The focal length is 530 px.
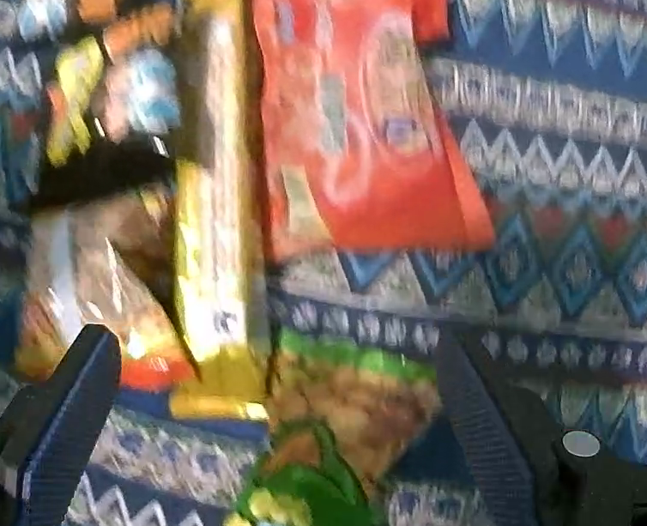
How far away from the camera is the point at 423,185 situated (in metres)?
0.23

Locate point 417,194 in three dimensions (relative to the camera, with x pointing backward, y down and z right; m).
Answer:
(-0.227, -0.029, 0.041)

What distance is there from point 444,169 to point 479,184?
0.110 ft

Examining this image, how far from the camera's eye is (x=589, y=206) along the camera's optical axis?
0.25 meters

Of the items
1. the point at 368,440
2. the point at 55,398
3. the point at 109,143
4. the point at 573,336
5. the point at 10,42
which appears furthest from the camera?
the point at 10,42

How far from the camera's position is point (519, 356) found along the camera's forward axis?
0.771 feet

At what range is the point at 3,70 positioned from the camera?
254 millimetres

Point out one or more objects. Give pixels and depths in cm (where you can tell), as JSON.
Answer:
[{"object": "clear nut pack", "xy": [95, 282]}, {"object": "red-orange bag", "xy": [353, 102], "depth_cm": 21.9}, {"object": "blue patterned cloth", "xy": [627, 162], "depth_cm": 24.5}, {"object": "long yellow bar", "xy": [220, 188], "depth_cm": 21.8}]

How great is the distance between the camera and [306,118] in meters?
0.22

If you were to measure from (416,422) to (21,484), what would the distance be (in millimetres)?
146

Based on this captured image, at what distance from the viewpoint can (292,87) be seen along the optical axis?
227 mm

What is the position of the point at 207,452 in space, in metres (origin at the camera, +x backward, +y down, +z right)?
(-0.221, 0.085, -0.050)

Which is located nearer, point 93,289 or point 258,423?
point 93,289

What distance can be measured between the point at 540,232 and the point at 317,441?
0.15m

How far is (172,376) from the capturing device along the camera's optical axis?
0.681ft

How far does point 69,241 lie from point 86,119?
0.06 meters

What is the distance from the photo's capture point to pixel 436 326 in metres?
0.24
